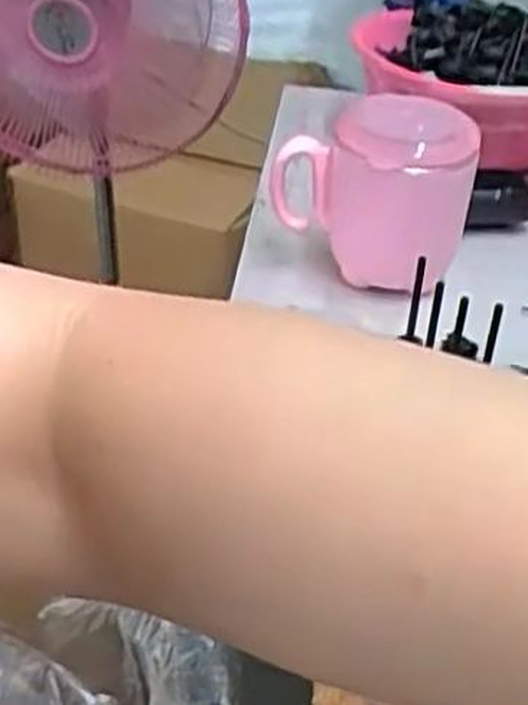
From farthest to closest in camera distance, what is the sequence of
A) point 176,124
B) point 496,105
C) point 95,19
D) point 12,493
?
1. point 176,124
2. point 95,19
3. point 496,105
4. point 12,493

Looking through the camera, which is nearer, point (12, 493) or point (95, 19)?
point (12, 493)

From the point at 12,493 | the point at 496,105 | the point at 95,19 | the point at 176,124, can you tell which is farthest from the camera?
the point at 176,124

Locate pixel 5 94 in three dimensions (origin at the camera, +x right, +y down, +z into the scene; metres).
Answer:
(-0.261, -0.259, 1.053)

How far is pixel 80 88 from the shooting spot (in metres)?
1.026

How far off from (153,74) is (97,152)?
0.108m

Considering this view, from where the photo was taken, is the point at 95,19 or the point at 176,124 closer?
the point at 95,19

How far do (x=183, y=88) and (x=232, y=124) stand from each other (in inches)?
4.29

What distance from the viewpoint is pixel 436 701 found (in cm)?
16.5

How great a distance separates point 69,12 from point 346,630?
910mm

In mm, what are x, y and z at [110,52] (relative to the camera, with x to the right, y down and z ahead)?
(-144, -283, 984)

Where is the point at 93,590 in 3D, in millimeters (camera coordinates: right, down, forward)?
(-37, 52, 215)

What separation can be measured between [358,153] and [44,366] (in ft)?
1.189

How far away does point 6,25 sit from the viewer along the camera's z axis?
102.5 centimetres

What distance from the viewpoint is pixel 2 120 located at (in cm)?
106.7

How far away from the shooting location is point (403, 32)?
742mm

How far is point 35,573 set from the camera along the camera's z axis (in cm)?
21.1

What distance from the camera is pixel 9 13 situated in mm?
1013

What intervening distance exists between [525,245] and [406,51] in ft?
0.587

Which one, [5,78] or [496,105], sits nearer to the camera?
[496,105]

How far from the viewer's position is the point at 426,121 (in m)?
0.524

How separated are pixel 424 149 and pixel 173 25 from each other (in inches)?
23.35

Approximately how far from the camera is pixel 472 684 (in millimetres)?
152
